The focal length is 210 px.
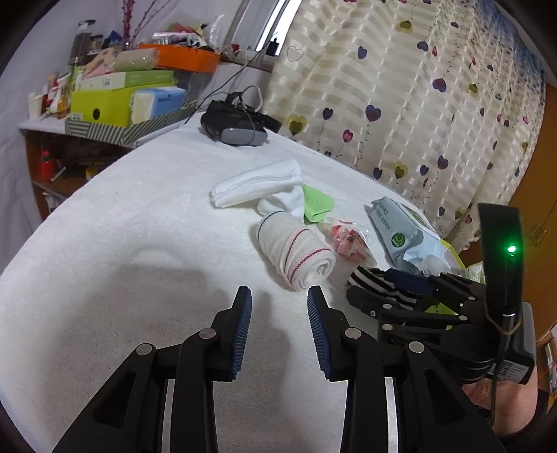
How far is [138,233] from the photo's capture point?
0.557ft

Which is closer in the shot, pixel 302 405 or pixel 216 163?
pixel 302 405

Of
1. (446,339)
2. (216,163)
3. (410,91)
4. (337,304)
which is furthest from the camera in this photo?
(410,91)

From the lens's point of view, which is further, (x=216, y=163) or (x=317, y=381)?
(x=216, y=163)

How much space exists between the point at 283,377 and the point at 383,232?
0.920ft

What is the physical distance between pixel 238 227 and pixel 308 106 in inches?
22.61

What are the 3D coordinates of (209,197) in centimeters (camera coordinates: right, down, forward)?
(-8.3, -4.8, 24.8)

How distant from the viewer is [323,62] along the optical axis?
19.88 inches

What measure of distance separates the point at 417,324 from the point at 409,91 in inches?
30.17

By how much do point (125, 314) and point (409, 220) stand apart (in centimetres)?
36.3

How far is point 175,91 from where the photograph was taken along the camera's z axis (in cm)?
36.9

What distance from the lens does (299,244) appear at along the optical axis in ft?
0.560

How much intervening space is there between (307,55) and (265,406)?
735mm

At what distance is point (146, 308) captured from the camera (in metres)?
0.128

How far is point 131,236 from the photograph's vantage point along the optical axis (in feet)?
0.539

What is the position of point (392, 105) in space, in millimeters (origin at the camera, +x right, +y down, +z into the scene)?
(404, -462, 574)

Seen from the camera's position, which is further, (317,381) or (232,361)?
(317,381)

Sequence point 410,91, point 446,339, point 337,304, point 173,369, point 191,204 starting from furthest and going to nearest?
point 410,91
point 191,204
point 337,304
point 446,339
point 173,369

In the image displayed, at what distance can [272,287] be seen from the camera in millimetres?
186

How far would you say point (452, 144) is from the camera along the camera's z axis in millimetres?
653

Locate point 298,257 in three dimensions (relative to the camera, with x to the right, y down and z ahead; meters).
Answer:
(0.016, 0.016, 0.166)

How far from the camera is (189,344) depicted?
0.069 m

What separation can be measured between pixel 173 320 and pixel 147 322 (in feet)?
0.066
